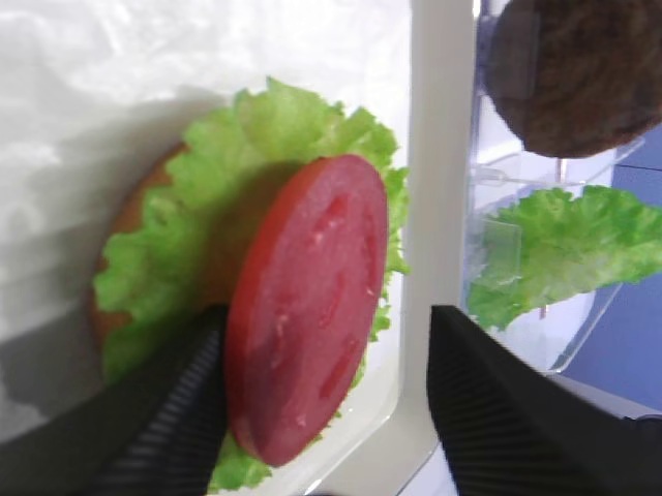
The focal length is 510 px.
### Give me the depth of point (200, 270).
I'd say 0.12 m.

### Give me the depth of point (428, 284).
I'd say 0.24 m.

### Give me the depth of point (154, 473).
I'd say 0.07 m.

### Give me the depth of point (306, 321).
I'd say 0.13 m.

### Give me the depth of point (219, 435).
I'd say 0.11 m.

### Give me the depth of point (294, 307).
I'd say 0.12 m.

